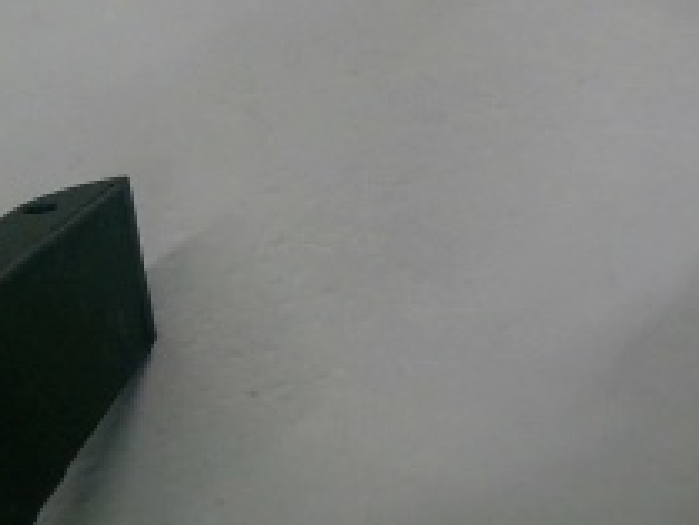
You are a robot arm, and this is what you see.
The estimated depth of the surface at (506, 439) from the camera is 9.0 centimeters.
The camera sees the surface at (423, 112) at a depth of 10.9 centimeters.
Taking depth into account, the surface at (279, 55) and the surface at (269, 265) are 3.5 centimeters apart.
The surface at (275, 148) lies at roughly 10.9 centimeters from the camera.
The surface at (279, 55) is at a depth of 11.5 centimeters.
Relative to the camera, the surface at (269, 265) sits at a depth of 10.3 centimeters.
In camera coordinates, the surface at (550, 202) has a depth of 10.2 centimeters.
The straight-line distance between the surface at (697, 409) and the surface at (423, 112) is 5.7 centimeters.
